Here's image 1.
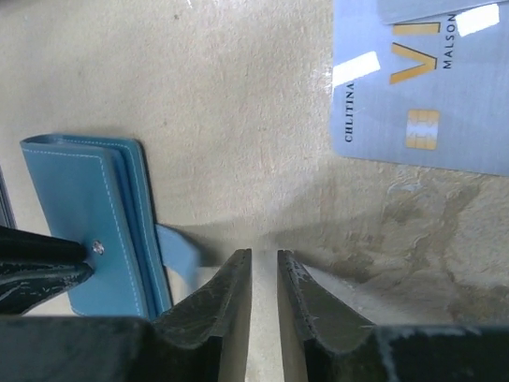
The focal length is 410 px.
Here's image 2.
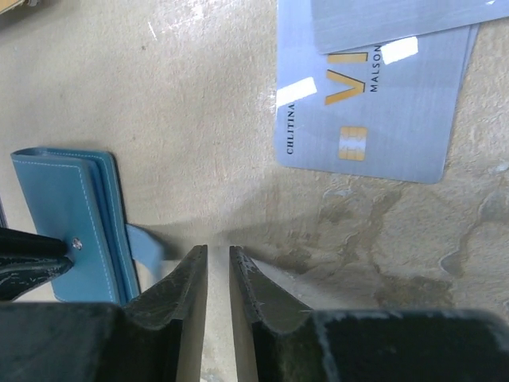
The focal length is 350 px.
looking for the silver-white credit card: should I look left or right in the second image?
right
